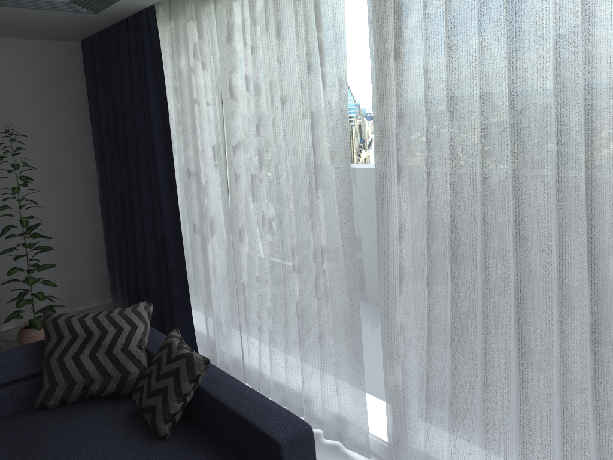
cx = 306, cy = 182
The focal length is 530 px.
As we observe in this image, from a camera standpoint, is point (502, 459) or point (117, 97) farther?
point (117, 97)

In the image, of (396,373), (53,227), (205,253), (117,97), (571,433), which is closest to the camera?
(571,433)

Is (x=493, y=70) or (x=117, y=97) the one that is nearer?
(x=493, y=70)

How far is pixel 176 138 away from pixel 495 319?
259 cm

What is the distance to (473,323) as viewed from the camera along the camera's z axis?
201 centimetres

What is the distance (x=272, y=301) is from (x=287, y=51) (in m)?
1.41

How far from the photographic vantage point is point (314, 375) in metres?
2.89

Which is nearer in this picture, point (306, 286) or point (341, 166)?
point (341, 166)

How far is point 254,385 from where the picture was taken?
3.37 metres

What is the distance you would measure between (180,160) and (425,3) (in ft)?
7.65

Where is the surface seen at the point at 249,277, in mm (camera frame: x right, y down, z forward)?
(-345, 578, 3227)

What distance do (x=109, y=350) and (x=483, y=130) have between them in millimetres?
2184

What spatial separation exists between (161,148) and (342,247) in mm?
1858

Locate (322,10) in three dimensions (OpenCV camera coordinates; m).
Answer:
(0.08, -0.80, 2.47)

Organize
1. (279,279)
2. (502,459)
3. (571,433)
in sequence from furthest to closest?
(279,279) > (502,459) > (571,433)

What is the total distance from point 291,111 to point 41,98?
295cm

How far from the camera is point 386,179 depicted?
87.6 inches

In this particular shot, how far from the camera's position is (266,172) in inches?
116

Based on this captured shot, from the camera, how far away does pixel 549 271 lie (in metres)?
1.77

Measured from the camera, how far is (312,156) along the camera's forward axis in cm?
267

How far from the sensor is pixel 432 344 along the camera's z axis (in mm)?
2142

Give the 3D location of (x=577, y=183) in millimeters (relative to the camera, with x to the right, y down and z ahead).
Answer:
(847, 2, 1654)

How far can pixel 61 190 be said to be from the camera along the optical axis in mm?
4755
